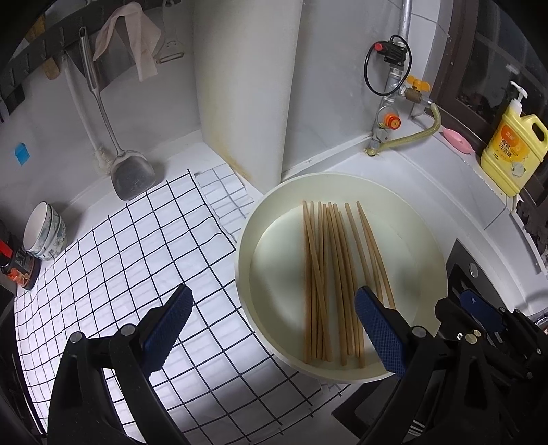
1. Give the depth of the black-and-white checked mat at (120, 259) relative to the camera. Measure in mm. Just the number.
298
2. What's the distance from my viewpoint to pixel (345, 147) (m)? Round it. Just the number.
0.43
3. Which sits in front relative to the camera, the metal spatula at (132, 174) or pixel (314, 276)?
pixel (314, 276)
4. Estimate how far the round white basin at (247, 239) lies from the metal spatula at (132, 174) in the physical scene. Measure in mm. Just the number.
280
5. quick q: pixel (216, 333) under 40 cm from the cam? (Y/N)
Y
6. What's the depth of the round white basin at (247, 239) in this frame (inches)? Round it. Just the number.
10
